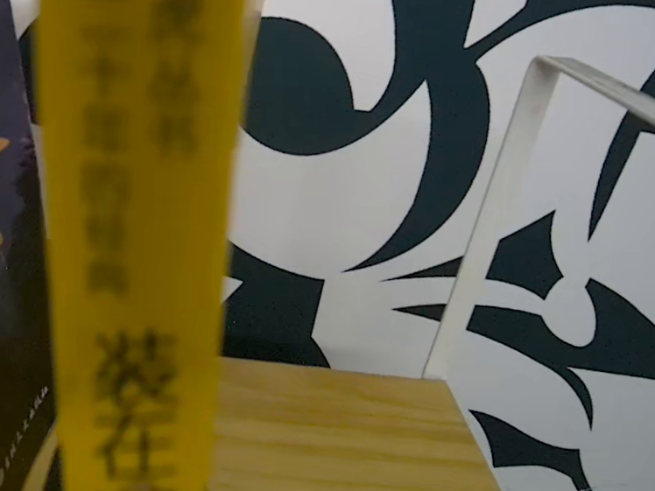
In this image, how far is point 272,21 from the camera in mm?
338

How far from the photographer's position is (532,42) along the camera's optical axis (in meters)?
0.382

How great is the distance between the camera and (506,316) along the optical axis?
486 mm

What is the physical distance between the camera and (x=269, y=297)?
0.436 metres

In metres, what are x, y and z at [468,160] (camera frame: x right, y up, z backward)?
(0.083, 0.053, -0.415)

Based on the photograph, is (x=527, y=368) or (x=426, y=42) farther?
(x=527, y=368)

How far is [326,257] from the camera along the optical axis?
42.9 centimetres

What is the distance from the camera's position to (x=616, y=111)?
419 mm

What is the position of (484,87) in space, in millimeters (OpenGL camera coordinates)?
(89, 91, -391)

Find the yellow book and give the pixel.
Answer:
[142,90]

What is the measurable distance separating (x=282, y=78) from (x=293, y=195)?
0.077m

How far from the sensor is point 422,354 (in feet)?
1.603

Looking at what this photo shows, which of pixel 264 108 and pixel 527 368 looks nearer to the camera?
pixel 264 108

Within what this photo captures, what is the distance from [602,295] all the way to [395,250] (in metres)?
0.151

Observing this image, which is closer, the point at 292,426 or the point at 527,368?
the point at 292,426

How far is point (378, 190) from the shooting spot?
41.2cm

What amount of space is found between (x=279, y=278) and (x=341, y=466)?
184 mm

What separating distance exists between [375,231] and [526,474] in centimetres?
25.4
